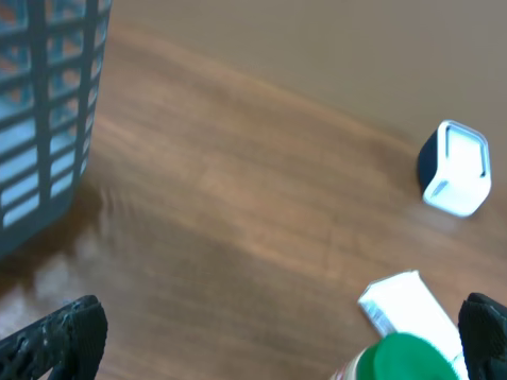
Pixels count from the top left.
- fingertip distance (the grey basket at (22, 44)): 17.4 cm
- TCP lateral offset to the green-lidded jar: right: 7.6 cm
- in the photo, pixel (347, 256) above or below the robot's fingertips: above
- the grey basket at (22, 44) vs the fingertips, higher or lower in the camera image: higher
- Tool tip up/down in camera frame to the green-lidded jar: down
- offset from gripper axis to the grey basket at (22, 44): left: 12.4 cm, up: 6.4 cm
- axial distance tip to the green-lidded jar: 7.9 cm
